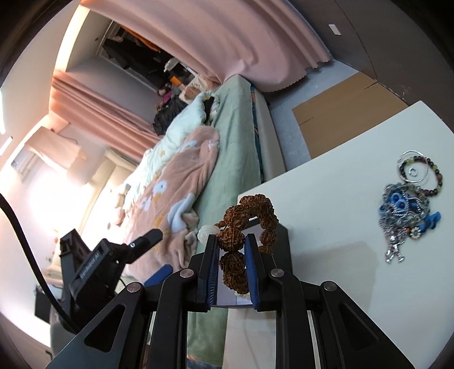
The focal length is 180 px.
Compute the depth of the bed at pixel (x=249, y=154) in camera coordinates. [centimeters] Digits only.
54.1
